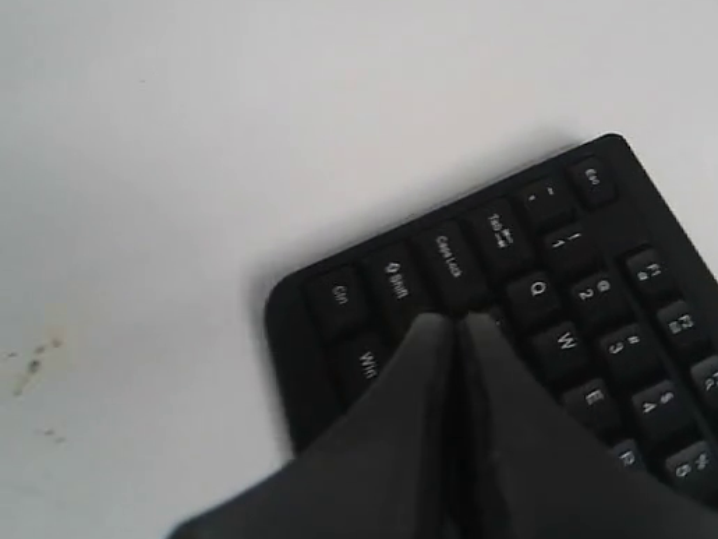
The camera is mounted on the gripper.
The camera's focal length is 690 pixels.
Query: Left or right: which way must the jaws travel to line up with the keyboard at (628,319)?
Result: Right.
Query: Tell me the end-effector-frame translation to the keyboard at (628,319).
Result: Right 58 mm, down 37 mm, forward 92 mm.
